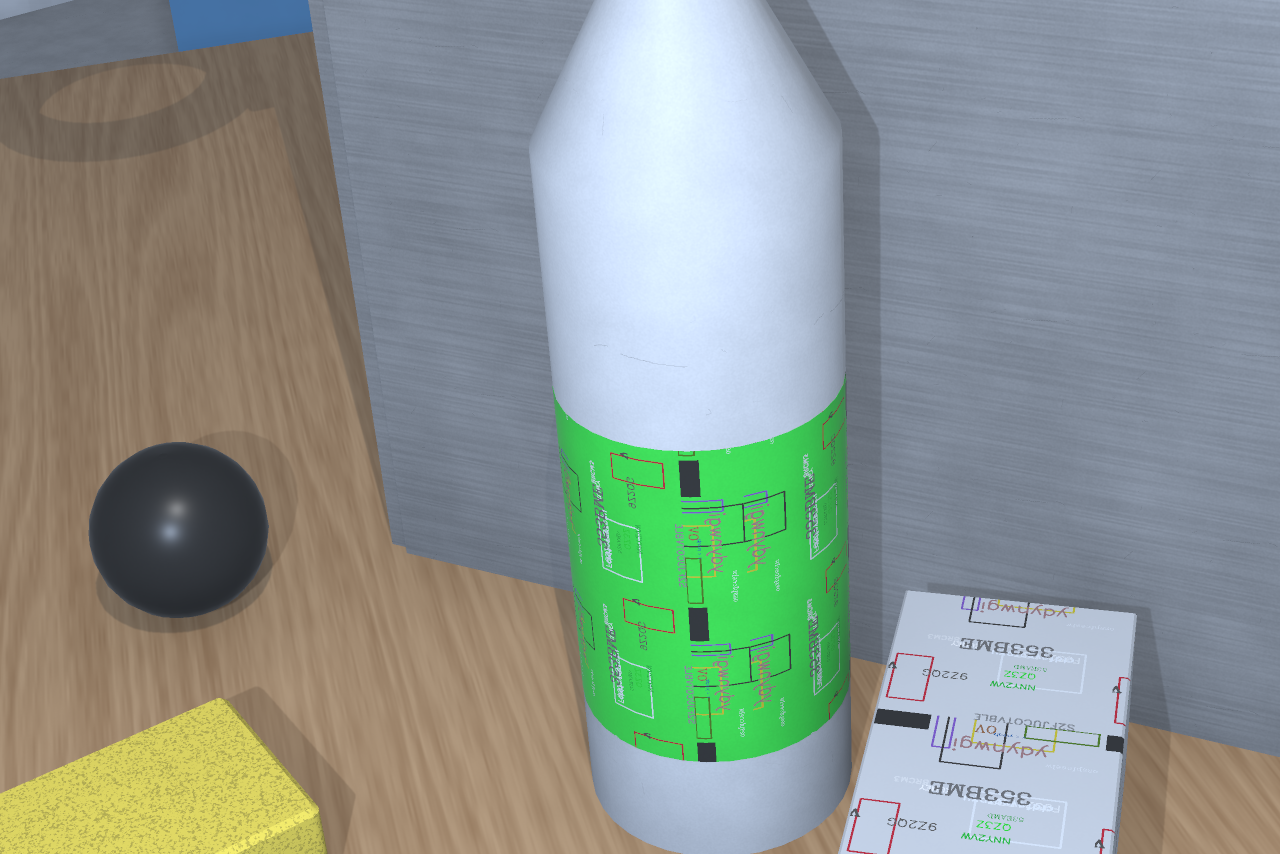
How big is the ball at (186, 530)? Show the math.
Real span ≈ 6.5 cm
Endpoints: (89, 530), (268, 530)
Span in pixels = 268 − 89 = 179 px
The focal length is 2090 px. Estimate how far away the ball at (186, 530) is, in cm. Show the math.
Depth = focal length × real span ÷ span in pixels = 2090 × 6.5 ÷ 179 = 75.9 cm
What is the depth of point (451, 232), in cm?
73.6
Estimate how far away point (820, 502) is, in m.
0.62
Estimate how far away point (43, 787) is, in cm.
66.5
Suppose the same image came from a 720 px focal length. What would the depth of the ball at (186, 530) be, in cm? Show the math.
Depth = focal length × real span ÷ span in pixels = 720 × 6.5 ÷ 179 = 26.1 cm
